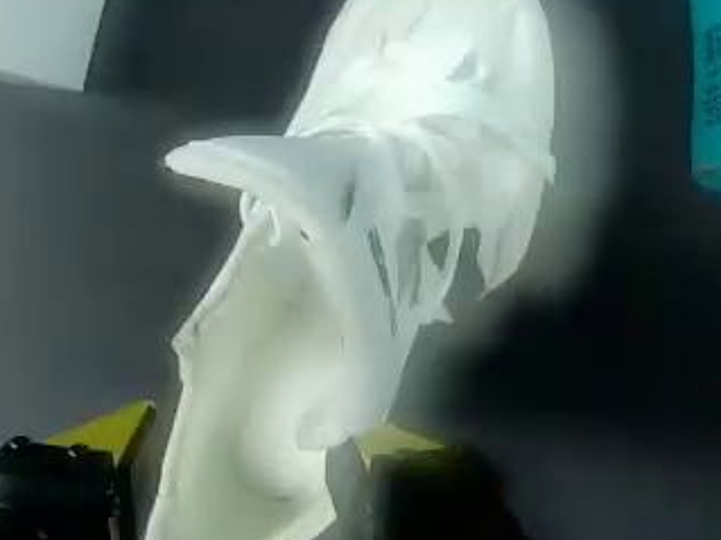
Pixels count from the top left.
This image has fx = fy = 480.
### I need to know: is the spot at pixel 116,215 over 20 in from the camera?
no

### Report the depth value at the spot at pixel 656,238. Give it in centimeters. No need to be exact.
20 cm

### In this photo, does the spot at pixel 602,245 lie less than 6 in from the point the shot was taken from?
no

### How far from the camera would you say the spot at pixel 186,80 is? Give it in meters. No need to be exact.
0.23 m

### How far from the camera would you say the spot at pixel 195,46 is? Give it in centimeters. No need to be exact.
23 cm

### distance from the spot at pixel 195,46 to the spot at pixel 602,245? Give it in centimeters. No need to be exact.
23 cm

